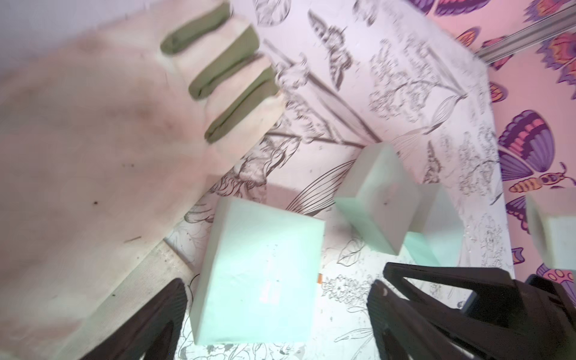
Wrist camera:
Prompt: Quick one: lateral offset from the jaws to the smaller mint-green block near (x=433, y=241)? I need it in inches.
Response: 8.1 inches to the right

Prompt: left/right + up/down from the tool axis to the larger mint-green block near (x=255, y=295)
I need it in inches.
Response: 0.7 inches to the left, then 2.0 inches down

Prompt: Tell me how much farther the gripper must advance to line up with the larger mint-green block near (x=255, y=295). I need it in inches.
Response: 1.3 inches

Prompt: What is the distance between the camera and the smaller mint-green block near (x=433, y=241)? I need it in inches.
Response: 10.5 inches

